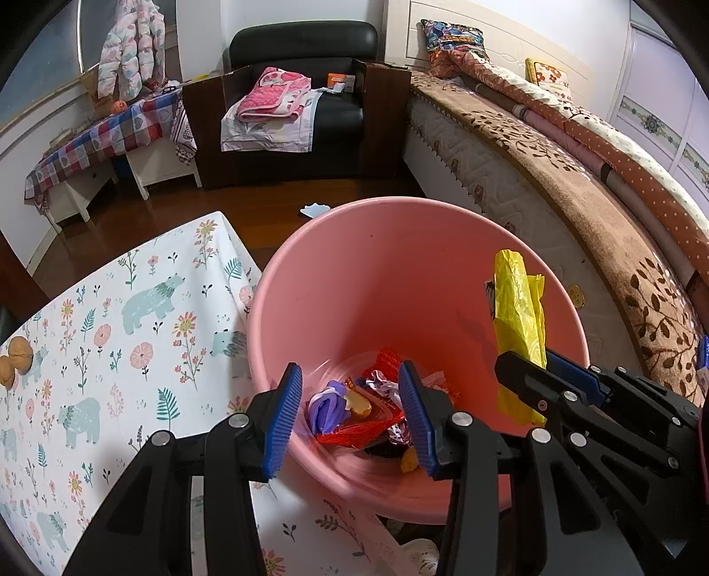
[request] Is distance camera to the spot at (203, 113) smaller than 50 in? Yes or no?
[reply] Yes
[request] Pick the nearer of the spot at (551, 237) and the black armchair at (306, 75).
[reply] spot at (551, 237)
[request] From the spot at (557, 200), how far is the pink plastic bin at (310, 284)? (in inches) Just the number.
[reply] 18.0
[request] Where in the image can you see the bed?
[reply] (554, 177)
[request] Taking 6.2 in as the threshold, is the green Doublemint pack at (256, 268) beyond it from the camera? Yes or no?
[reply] No green Doublemint pack in this image
